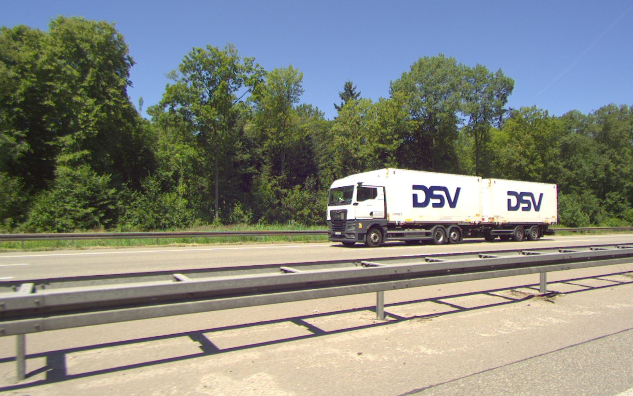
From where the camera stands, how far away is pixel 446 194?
23.3 m

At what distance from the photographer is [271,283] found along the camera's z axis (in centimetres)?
414

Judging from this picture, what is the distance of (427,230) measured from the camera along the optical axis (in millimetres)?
22371

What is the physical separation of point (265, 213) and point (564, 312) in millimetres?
38014

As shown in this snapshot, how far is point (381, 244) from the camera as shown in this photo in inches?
776

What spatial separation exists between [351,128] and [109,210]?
32.6 metres

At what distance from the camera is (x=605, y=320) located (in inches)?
216

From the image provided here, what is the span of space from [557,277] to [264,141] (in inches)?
2037

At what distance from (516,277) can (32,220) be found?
36202 mm

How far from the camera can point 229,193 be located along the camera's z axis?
145 ft

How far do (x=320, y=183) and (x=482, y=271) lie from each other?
54.2m

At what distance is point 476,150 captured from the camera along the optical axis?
67.7m

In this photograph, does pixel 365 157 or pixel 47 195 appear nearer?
pixel 47 195

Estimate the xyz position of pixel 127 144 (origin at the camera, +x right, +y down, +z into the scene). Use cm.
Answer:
(-2127, -574, 4364)

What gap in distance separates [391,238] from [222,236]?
1061cm

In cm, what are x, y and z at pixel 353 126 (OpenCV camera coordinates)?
(609, -1141, 6598)

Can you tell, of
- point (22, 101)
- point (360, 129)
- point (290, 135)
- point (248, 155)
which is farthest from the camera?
point (360, 129)

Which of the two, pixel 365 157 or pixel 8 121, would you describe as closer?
pixel 8 121

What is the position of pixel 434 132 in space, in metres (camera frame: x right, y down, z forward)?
(20.40, -10.82, 68.89)

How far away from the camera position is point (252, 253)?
14.1m

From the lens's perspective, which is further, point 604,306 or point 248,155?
point 248,155

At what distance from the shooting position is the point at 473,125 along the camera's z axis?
61737mm

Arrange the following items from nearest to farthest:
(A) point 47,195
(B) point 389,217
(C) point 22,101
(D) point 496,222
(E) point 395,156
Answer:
1. (B) point 389,217
2. (D) point 496,222
3. (A) point 47,195
4. (C) point 22,101
5. (E) point 395,156
